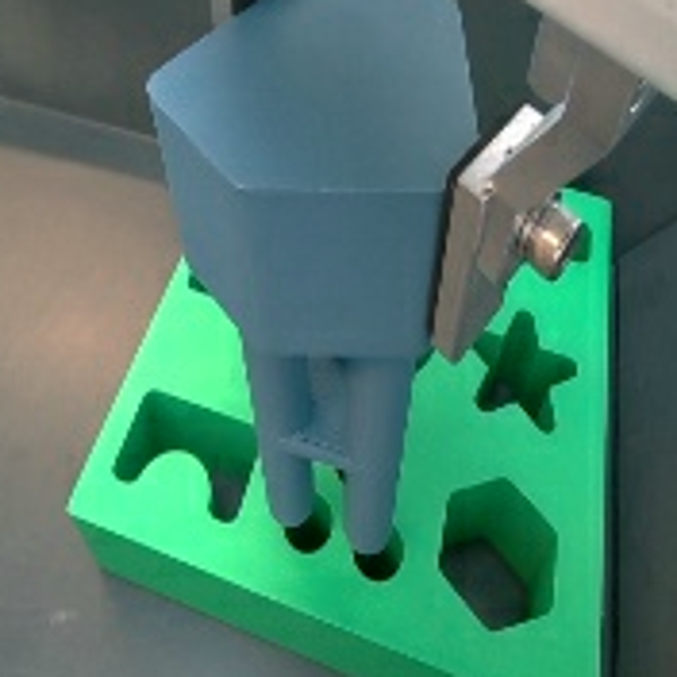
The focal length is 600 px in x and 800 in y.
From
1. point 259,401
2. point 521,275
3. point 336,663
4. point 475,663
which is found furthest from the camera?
point 521,275

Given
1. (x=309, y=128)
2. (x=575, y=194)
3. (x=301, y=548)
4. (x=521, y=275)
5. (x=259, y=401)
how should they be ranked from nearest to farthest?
(x=309, y=128), (x=259, y=401), (x=301, y=548), (x=521, y=275), (x=575, y=194)

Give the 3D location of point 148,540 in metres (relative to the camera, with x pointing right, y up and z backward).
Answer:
(-0.083, -0.066, -0.259)

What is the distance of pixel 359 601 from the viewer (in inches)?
9.83

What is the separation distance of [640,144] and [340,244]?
0.31 meters

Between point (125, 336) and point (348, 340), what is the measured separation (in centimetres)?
26.0

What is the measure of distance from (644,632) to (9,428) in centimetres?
34.2

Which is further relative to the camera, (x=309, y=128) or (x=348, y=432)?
(x=348, y=432)

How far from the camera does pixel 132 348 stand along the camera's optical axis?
0.37 m

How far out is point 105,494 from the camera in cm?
26.9

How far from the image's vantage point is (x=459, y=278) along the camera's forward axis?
0.12 meters

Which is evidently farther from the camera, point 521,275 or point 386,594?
point 521,275

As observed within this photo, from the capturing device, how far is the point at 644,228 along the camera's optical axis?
393 millimetres

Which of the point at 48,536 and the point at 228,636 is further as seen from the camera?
the point at 48,536

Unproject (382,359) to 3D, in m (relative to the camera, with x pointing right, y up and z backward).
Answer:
(0.012, -0.004, -0.164)

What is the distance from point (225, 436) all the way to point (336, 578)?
0.276ft

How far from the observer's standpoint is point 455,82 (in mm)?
135

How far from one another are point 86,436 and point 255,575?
14.2 cm

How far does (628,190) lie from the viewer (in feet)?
1.26

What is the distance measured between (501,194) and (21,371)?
33.6cm

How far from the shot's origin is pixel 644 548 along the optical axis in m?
0.30

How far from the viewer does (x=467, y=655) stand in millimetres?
241

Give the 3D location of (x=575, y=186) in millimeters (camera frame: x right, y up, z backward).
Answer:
(157, 76, -397)
